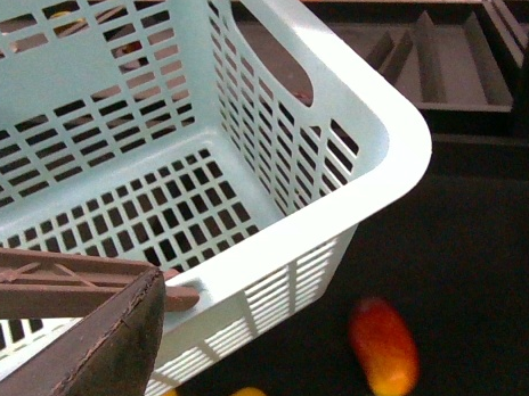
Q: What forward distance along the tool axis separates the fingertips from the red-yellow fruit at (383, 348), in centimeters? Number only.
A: 24.3
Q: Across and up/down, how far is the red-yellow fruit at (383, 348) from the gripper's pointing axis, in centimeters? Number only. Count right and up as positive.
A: +6.3, -30.9
